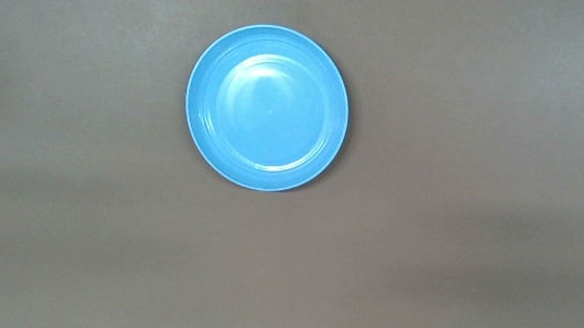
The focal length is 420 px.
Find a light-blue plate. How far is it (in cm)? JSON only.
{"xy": [267, 99], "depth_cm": 52.5}
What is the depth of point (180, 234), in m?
0.58
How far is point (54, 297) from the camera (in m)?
0.60
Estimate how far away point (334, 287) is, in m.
0.59
